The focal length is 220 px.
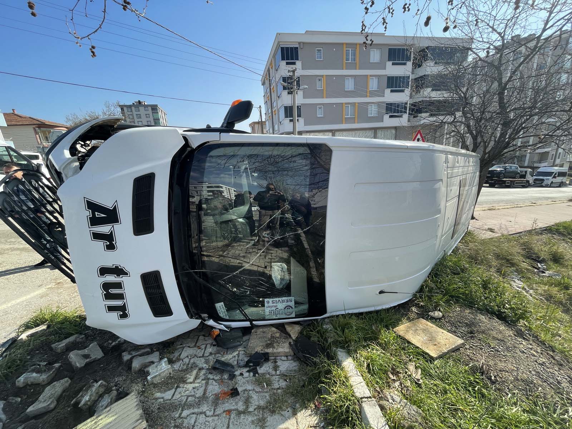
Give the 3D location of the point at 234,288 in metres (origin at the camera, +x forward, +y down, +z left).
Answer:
(2.07, 0.68, 0.47)

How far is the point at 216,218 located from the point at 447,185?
262 cm

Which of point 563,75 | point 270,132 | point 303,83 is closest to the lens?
point 563,75

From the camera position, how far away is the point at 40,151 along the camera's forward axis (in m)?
17.8

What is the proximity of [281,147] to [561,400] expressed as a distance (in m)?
2.85

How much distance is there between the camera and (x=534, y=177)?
67.3ft

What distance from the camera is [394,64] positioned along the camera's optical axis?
910 inches

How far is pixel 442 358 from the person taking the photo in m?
2.00

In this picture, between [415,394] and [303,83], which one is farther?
[303,83]

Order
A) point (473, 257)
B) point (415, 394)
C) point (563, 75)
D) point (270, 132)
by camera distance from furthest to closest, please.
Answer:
point (270, 132) → point (563, 75) → point (473, 257) → point (415, 394)

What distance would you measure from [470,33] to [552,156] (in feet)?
148

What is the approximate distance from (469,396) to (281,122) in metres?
23.7

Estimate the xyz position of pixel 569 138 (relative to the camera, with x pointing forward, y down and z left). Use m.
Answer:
(5.41, -1.83, -6.84)

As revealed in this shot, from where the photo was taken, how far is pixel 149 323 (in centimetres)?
190

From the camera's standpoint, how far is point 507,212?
28.5ft

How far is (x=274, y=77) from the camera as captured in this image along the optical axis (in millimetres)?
25391

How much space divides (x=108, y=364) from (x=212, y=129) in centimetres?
225

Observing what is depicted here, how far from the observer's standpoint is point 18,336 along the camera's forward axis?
2.30 meters

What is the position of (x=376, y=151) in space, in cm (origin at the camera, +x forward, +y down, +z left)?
(194, -54, -78)

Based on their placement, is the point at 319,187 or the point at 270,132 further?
the point at 270,132

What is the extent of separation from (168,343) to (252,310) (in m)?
0.88

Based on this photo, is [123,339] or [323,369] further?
[123,339]

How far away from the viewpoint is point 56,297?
304 centimetres
